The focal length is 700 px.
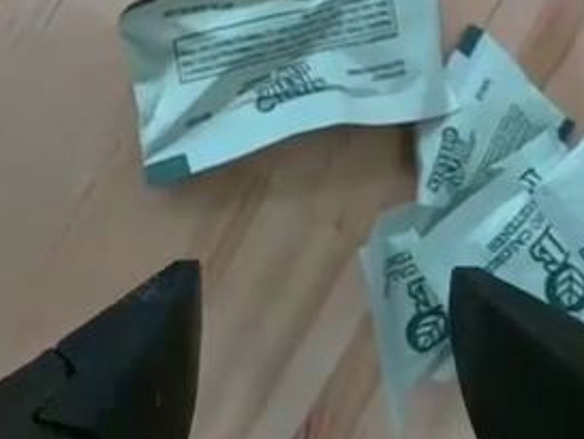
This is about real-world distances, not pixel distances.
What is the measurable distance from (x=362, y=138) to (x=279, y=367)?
0.164ft

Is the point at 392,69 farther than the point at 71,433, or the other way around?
the point at 392,69

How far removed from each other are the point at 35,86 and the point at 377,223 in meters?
0.072

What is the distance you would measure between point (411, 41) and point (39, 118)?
0.235 feet

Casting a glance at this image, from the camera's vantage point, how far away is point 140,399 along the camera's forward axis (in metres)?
0.081

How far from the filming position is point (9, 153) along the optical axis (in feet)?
0.387

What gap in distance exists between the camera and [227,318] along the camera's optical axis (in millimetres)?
138

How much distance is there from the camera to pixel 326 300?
5.73 inches

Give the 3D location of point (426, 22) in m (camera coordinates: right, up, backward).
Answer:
(0.026, 0.039, -0.136)

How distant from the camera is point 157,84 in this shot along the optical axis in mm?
121

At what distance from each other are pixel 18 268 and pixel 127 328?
48 mm

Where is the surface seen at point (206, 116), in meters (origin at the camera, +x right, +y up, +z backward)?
(-0.016, 0.019, -0.124)

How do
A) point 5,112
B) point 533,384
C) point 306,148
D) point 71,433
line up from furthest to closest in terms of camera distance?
point 306,148, point 5,112, point 533,384, point 71,433

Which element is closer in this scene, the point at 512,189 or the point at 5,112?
the point at 5,112

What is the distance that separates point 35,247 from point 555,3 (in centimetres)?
12.0

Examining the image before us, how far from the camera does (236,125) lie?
4.96 inches

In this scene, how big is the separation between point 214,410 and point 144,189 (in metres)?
0.047

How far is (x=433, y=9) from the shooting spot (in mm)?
136

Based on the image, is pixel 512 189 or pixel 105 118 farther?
pixel 512 189

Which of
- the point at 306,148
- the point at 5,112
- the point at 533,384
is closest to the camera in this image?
the point at 533,384

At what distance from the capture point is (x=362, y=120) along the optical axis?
13.3 centimetres

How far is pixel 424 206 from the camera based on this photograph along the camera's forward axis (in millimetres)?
142

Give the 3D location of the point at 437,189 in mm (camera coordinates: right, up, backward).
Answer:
(29, 6, -141)
